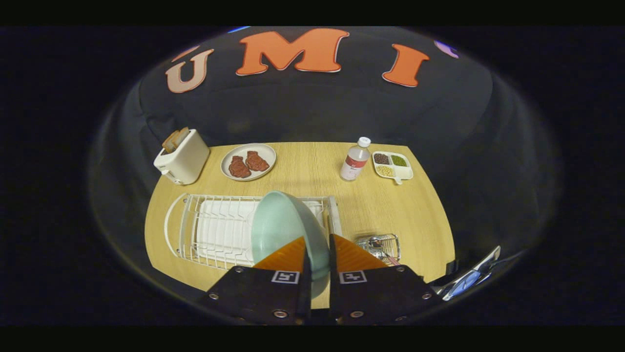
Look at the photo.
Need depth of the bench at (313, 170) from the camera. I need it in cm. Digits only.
53.0
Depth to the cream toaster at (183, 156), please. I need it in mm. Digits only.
385
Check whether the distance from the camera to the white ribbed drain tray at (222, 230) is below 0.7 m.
Yes
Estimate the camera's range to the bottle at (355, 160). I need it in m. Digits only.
0.410
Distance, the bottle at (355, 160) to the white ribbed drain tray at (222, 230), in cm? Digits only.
43.2
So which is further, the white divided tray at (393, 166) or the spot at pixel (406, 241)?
white divided tray at (393, 166)
